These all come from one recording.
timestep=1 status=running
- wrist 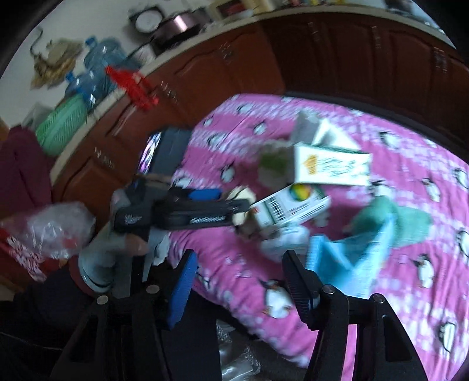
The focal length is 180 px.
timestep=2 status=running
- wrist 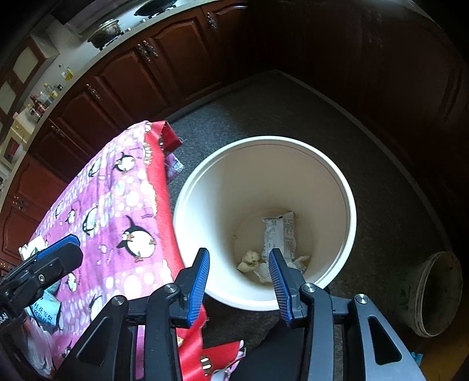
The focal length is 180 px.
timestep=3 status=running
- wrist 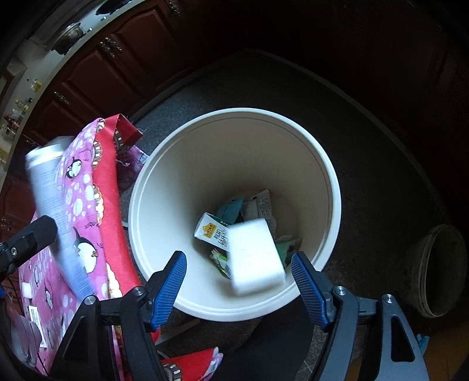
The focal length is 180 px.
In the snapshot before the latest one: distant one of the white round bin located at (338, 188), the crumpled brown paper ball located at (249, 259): The crumpled brown paper ball
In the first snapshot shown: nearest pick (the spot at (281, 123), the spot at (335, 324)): The spot at (335, 324)
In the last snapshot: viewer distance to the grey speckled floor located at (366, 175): 22.1 inches
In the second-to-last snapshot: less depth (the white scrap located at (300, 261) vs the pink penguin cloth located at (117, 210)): The pink penguin cloth
